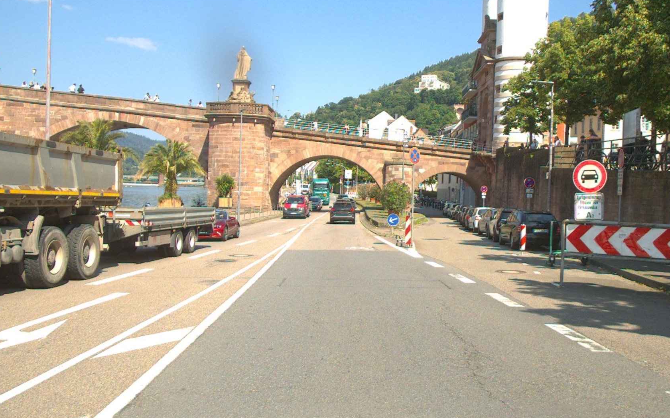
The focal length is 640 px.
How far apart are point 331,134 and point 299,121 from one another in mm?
3425

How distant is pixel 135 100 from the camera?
65.5 metres

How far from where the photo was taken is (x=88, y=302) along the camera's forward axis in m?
10.1

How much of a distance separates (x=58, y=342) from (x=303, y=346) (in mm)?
2722

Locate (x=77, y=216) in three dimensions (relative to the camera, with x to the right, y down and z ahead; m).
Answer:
(-5.41, 0.15, 13.71)

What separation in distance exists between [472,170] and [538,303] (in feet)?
182

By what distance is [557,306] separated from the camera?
9918mm

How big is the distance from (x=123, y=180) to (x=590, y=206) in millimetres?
17607

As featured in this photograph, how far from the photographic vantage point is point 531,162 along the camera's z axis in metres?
38.2

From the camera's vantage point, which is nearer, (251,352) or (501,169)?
(251,352)

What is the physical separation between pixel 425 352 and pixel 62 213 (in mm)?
8700

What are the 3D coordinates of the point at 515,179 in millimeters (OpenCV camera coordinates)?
(12092, -1857, 42694)

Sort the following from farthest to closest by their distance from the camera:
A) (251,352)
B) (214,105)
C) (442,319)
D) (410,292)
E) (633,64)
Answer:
(214,105) → (633,64) → (410,292) → (442,319) → (251,352)

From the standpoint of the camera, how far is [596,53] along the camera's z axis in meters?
19.9

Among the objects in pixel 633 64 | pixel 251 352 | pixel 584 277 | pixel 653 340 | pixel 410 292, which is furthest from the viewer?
pixel 633 64

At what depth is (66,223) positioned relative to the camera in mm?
13773

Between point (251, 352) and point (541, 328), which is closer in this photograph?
point (251, 352)

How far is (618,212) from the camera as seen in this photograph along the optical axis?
69.6ft

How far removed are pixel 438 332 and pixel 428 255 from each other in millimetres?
12014

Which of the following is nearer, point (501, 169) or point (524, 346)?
point (524, 346)

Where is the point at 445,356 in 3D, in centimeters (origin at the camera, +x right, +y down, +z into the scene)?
(114, 145, 663)

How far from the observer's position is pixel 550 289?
11.9 m

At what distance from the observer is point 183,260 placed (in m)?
17.5
